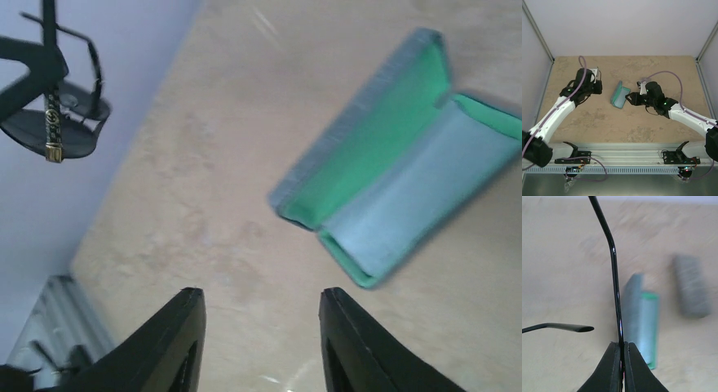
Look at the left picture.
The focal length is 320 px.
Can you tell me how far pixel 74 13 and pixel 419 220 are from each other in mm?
629

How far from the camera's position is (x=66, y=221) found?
2.051ft

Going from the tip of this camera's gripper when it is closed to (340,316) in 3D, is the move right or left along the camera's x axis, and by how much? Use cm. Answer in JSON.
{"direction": "right", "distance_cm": 1.9}

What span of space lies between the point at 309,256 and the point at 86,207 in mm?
531

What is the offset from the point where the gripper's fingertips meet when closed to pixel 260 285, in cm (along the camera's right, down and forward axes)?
(-0.1, 5.7, 22.0)

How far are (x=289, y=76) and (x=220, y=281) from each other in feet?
0.851

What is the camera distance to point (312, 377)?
253 mm

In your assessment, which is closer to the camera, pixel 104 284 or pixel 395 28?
pixel 395 28

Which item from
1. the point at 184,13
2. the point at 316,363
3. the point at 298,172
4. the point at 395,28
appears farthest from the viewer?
the point at 184,13

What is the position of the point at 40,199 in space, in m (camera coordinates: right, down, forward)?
(-0.408, 0.010, 0.584)

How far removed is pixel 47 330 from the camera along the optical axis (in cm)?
56.5

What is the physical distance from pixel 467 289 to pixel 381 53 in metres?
0.234

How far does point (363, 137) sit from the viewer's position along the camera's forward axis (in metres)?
0.244

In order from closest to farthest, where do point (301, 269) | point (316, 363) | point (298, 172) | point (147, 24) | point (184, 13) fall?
point (298, 172)
point (316, 363)
point (301, 269)
point (147, 24)
point (184, 13)

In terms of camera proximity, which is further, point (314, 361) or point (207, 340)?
point (207, 340)

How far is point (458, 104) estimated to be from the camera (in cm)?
24.3

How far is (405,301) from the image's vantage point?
9.11 inches

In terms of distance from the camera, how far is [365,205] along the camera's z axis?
0.886ft

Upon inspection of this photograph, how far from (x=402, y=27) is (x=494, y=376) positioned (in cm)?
30.4

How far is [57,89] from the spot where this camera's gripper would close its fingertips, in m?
0.170

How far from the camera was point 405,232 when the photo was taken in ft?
0.812

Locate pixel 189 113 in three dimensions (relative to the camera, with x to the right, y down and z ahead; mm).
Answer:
(-116, -130, 516)

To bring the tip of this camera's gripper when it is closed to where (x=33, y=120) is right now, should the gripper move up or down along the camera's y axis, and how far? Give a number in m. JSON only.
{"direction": "up", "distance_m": 0.078}

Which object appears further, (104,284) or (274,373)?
(104,284)

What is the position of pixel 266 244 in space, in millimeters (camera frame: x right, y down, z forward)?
(5, 51, 329)

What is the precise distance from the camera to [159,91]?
61.9 centimetres

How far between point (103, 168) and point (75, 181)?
5.7 centimetres
